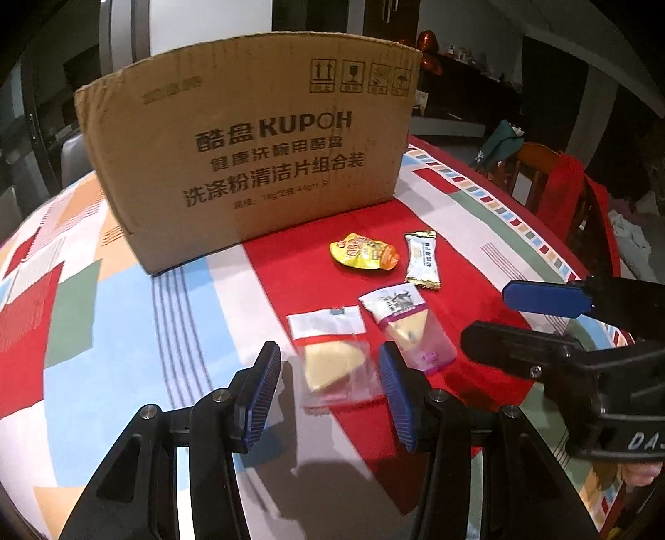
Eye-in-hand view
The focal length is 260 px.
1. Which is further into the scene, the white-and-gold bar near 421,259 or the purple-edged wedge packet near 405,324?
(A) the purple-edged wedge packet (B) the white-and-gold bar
B
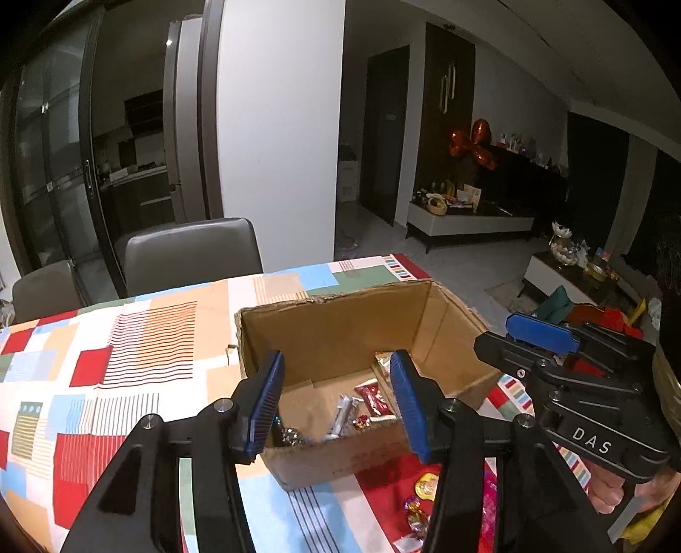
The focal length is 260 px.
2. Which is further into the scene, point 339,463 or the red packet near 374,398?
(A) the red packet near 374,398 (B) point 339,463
A
